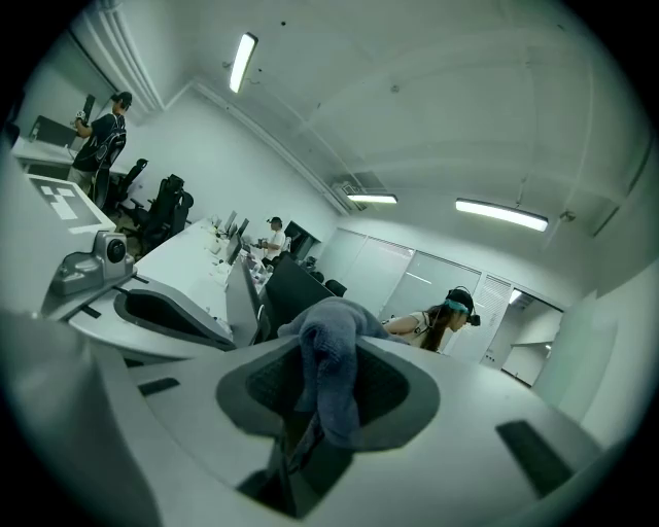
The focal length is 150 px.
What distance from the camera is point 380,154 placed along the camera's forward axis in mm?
2618

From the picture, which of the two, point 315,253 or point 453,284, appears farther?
point 315,253

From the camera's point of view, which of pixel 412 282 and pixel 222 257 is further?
pixel 412 282

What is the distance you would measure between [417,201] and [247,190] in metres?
3.701

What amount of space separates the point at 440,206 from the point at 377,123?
6.219 ft

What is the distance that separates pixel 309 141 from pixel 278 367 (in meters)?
4.093

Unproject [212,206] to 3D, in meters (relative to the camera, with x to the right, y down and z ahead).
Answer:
(-2.461, -1.145, 2.781)

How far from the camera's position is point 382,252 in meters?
3.089

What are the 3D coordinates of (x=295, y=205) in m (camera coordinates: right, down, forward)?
(-0.829, -1.372, 3.739)

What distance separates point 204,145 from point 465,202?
4.599 m

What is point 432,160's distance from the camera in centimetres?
187.0

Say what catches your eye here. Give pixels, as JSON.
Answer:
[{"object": "grey-blue cloth", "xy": [332, 341]}]

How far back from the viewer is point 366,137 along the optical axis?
231.7 centimetres

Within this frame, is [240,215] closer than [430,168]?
No

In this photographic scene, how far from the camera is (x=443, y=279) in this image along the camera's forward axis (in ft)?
6.869

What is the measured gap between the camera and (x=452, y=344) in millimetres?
1621

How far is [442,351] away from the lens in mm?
1663

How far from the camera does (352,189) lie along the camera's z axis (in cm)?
350.8
